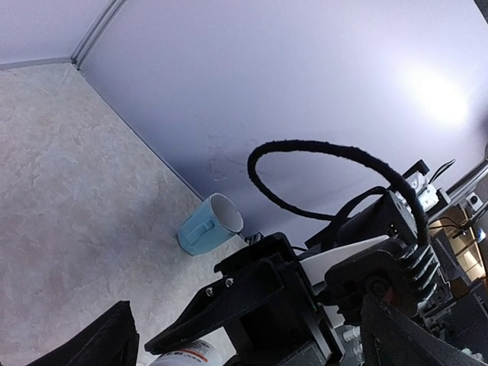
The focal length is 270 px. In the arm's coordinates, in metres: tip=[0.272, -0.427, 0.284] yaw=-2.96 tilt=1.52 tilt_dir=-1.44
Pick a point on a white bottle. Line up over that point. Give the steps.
White bottle: pixel (199, 352)
Spot straight below the gripper: (192, 343)
Error right in the picture ≈ 0.001 m
Error up in the picture ≈ -0.005 m
Picture right, in the arm's axes = (cos(yaw), sin(yaw)) = (cos(-2.96), sin(-2.96)) = (-0.984, -0.181)
Picture up, in the arm's axes = (-sin(yaw), cos(yaw)) = (0.181, -0.984)
Move = error right × picture right + error up × picture up = 0.001 × (-0.984, -0.181) + (-0.005) × (0.181, -0.984) = (-0.002, 0.005) m
Target = tip + move = (0.272, -0.427) + (-0.002, 0.005) = (0.270, -0.422) m
Length of the move = √((-0.002)² + 0.005²) = 0.005 m
Lined up to begin with (within 0.02 m)? 0.005 < 0.02, so yes
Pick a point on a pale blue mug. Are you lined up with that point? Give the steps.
Pale blue mug: pixel (216, 221)
Spot straight below the gripper: (192, 343)
Error right in the picture ≈ 0.093 m
Error up in the picture ≈ 0.293 m
Picture right, in the arm's axes = (cos(yaw), sin(yaw)) = (cos(-2.96), sin(-2.96)) = (-0.984, -0.181)
Picture up, in the arm's axes = (-sin(yaw), cos(yaw)) = (0.181, -0.984)
Move = error right × picture right + error up × picture up = 0.093 × (-0.984, -0.181) + 0.293 × (0.181, -0.984) = (-0.038, -0.305) m
Target = tip + move = (0.272, -0.427) + (-0.038, -0.305) = (0.234, -0.732) m
Length of the move = √((-0.038)² + (-0.305)²) = 0.307 m
Lined up (within 0.02 m)? 0.307 ≥ 0.02, so no
